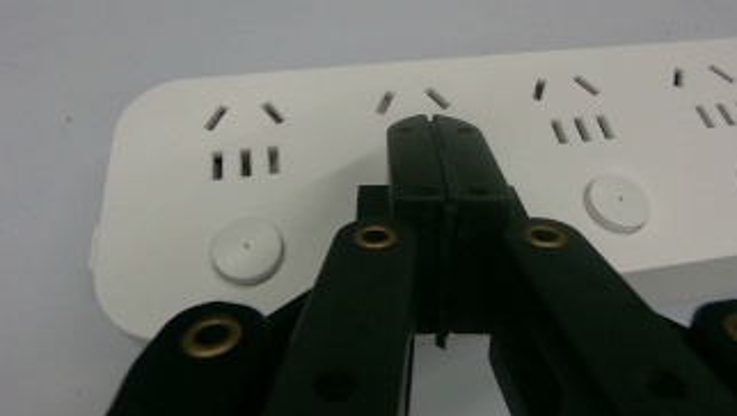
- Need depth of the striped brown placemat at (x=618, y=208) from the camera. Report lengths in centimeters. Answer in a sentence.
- I can't find the striped brown placemat in this picture.
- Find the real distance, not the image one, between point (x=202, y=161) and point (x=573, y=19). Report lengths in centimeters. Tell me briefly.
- ~15.7 centimetres
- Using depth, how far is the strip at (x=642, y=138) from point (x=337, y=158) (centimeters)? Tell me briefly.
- 7.9 centimetres
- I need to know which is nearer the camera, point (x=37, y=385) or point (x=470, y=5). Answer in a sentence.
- Point (x=37, y=385) is nearer.
